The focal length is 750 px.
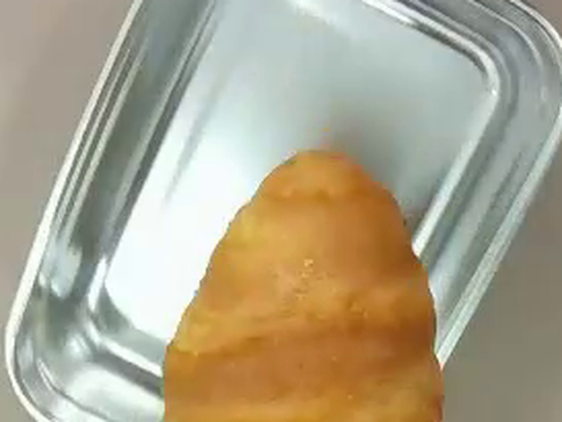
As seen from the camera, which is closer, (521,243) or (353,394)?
(353,394)

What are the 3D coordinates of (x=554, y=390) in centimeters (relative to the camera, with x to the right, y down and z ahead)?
(11.0, 7.0, 27.8)

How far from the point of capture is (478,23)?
23.3cm

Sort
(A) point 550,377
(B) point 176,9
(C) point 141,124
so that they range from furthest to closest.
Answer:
(A) point 550,377 > (C) point 141,124 > (B) point 176,9

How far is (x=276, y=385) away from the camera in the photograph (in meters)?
0.107

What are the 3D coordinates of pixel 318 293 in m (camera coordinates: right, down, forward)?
(0.005, 0.012, 0.109)

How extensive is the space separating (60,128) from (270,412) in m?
0.195

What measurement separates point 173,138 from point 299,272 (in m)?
0.165

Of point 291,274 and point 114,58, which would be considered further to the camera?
point 114,58

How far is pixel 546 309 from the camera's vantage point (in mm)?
273

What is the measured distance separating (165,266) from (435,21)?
0.131 metres

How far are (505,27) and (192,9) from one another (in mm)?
101

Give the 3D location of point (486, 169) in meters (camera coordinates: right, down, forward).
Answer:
(0.068, -0.015, 0.243)

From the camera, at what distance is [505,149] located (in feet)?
0.762

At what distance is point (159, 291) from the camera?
0.276m

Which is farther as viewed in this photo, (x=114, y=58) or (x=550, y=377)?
(x=550, y=377)

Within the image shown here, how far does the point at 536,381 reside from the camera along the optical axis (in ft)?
0.912

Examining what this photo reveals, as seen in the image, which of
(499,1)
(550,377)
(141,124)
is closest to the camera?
(499,1)

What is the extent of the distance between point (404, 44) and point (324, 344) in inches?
6.71

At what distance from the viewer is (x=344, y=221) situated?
11.1 cm

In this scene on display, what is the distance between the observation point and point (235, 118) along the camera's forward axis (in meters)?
0.264

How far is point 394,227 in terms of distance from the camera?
116mm

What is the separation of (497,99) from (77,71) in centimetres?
15.1
